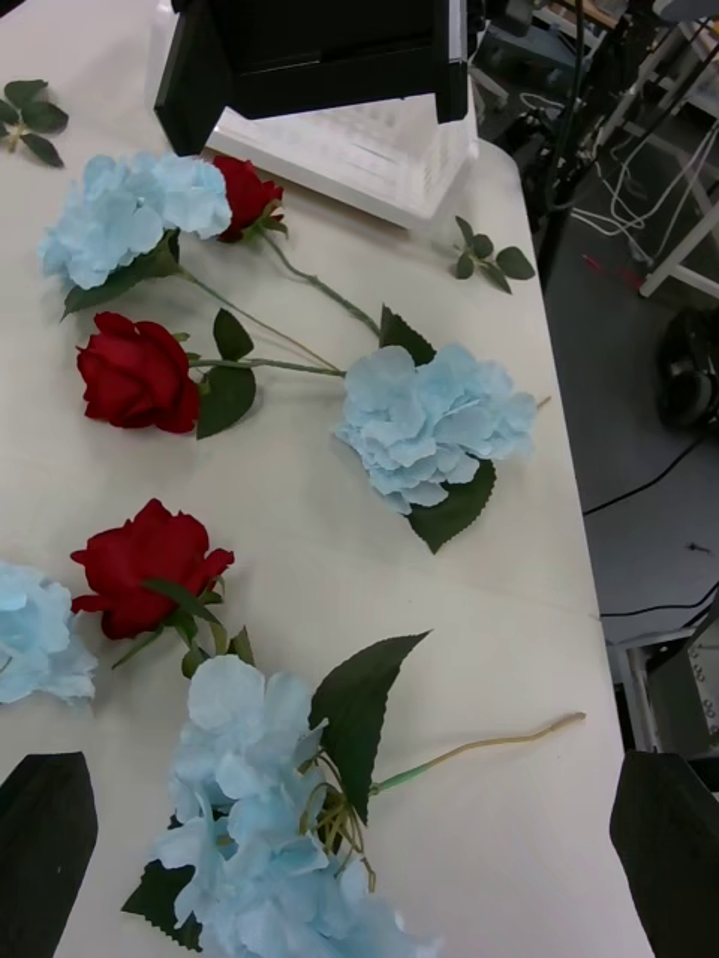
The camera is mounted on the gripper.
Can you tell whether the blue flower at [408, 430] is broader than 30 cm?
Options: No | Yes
No
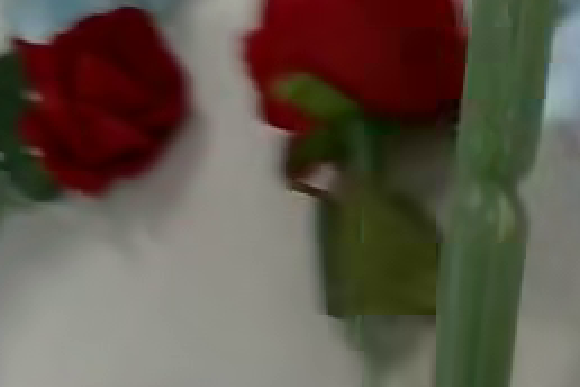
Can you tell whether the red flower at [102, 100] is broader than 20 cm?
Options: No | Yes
No
